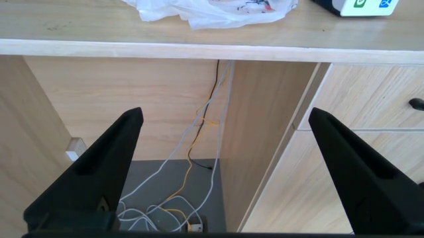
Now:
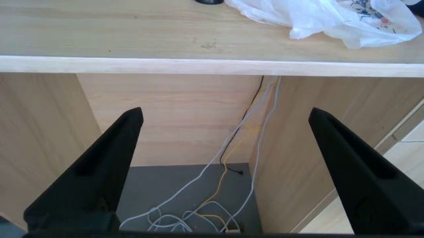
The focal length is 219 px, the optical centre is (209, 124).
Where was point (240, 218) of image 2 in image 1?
[203, 213]
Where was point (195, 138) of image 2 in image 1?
[160, 133]
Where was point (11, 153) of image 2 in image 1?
out of view
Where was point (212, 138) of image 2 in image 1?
[177, 133]
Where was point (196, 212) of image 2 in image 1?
[160, 206]
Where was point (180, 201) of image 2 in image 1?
[146, 195]
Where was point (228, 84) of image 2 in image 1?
[184, 78]
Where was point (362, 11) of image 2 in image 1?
out of view
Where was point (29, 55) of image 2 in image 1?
out of view
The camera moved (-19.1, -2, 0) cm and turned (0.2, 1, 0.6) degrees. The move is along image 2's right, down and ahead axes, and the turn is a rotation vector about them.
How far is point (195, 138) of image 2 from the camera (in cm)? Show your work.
In image 1: (160, 133)
Lens distortion: small
With the camera's turn undone = (160, 133) rotated by (-0.2, -1, -0.6) degrees = (156, 134)
Shift in x = 156 − 195 = -39 px
Pixels from centre = 156 − 209 = -53 px
Depth = (focal length × move right − pixels from centre × move ahead) ÷ shift = (219 × (-19.1) − (-53) × 0) ÷ (-39) = (-4182.9 − 0) ÷ (-39) = -4182.9 ÷ (-39) = 107.3 cm
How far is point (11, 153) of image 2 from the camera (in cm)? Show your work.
In image 1: out of view, so can't triangulate
Estimated depth ≈ 51.8 cm
